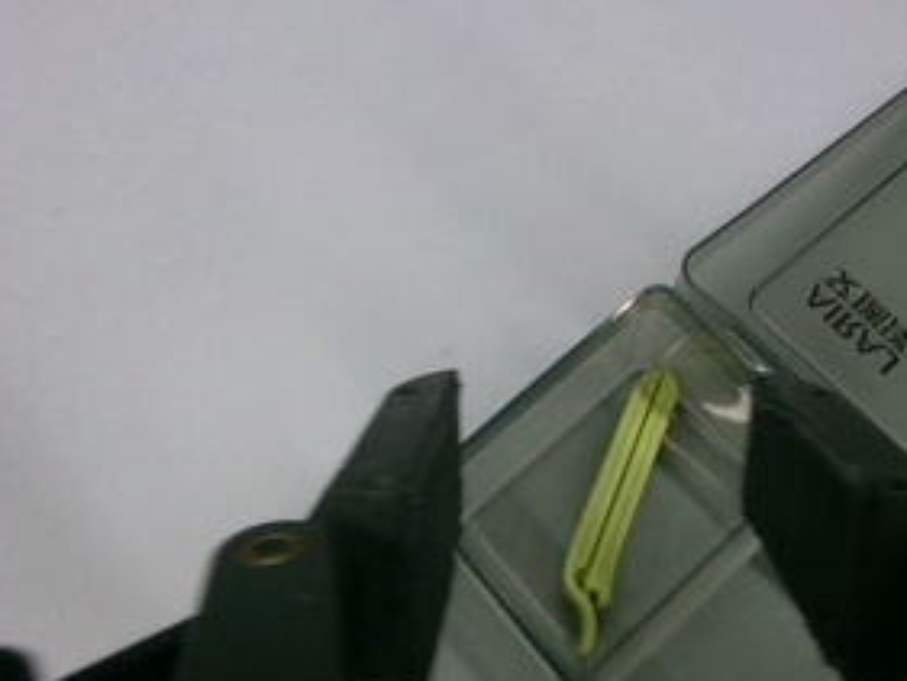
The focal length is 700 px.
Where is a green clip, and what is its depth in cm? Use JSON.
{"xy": [618, 492], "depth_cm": 16.5}
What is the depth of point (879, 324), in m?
0.173
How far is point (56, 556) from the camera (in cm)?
16.9
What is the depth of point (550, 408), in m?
0.175
